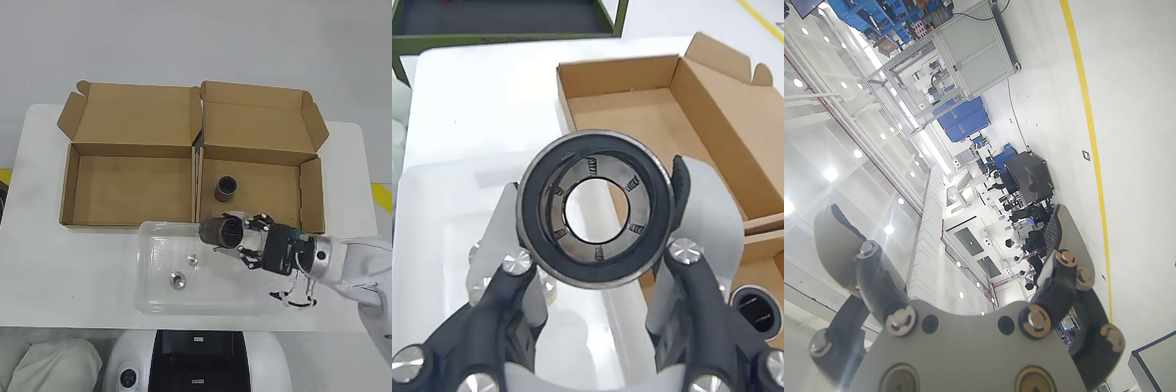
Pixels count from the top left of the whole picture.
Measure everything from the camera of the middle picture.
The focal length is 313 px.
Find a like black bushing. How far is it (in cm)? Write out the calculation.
Position in the image: (754, 311)
Opposite edges: (738, 288), (780, 329)
Span in the image = √((780 − 738)² + (329 − 288)²) = 59 px
True span ≈ 5.1 cm
Depth = focal length × true span / span in the image = 313 × 5.1 / 59 = 27.1 cm
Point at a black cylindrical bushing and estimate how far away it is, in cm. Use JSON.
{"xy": [596, 209], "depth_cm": 35.5}
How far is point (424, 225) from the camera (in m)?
0.358
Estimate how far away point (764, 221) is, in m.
0.347
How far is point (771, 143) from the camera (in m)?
0.462
